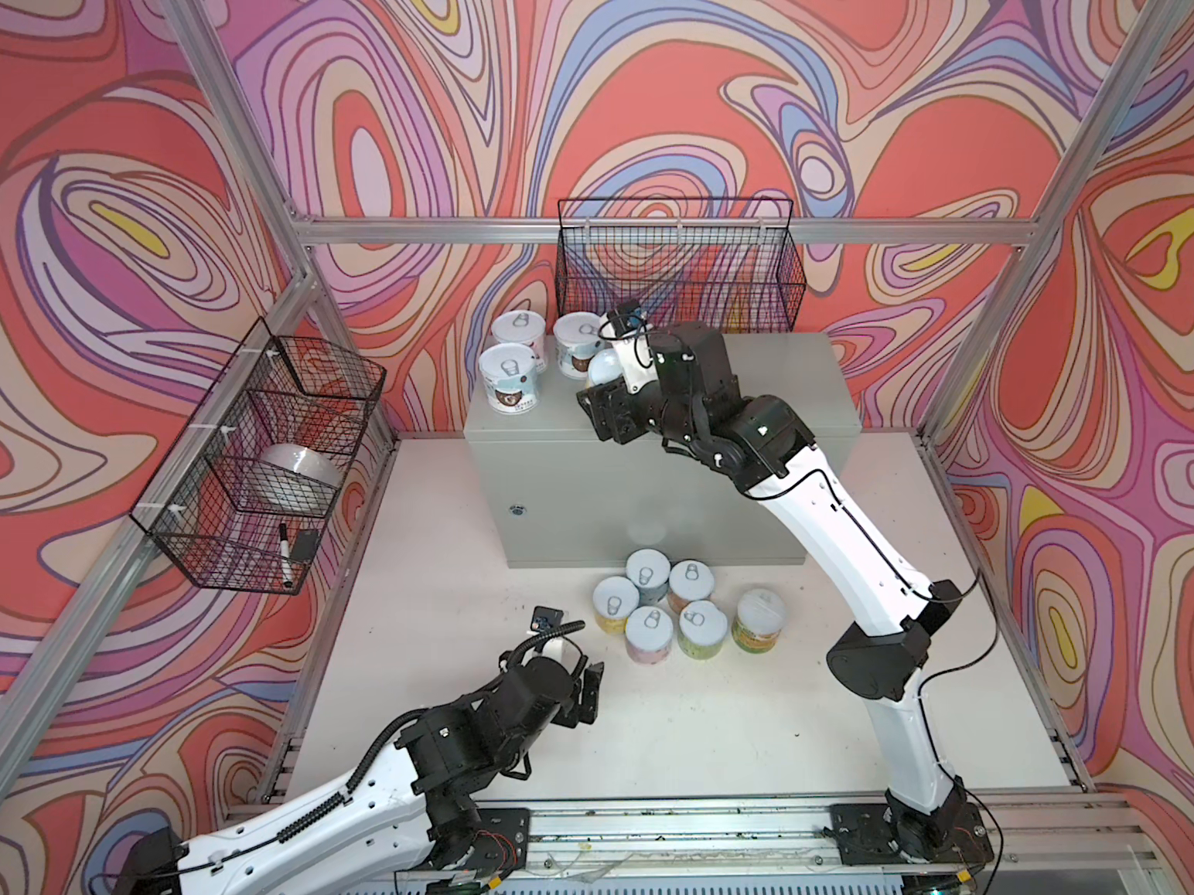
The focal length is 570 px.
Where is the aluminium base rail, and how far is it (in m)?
(738, 861), 0.742 m
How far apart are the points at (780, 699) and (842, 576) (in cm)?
41.7
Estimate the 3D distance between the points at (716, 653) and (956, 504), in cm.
64.5
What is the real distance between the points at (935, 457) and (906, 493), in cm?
20.1
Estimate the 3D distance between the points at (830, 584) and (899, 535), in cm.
18.5
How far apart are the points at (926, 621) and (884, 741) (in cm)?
16.0
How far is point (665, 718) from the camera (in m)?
0.852
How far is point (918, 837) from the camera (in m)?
0.647
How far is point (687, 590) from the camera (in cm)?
93.5
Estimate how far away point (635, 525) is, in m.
1.008
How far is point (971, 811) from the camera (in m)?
0.766
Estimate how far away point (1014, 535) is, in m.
1.010
